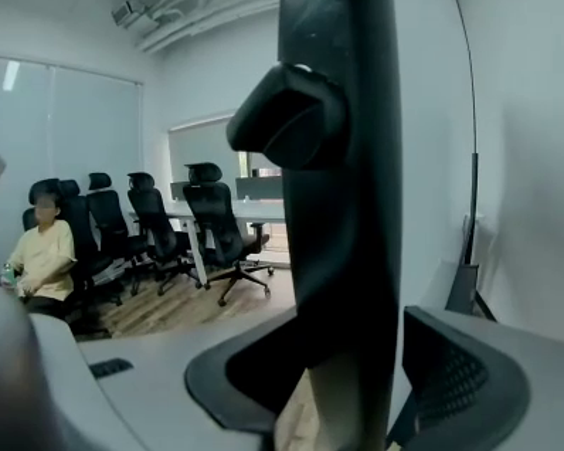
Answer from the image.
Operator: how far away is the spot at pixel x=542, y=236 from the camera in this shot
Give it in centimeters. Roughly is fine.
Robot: Around 51 centimeters.
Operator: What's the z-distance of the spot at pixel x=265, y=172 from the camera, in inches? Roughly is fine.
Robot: The depth is 97 inches.
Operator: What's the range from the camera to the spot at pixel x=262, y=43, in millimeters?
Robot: The spot at pixel x=262, y=43 sits about 1968 millimeters away.
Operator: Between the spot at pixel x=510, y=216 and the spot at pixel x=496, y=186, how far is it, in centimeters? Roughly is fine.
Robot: Looks like 25 centimeters.
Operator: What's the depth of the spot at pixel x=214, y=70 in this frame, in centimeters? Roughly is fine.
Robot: 231 centimeters or so.
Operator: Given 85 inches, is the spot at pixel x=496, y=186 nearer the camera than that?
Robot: yes
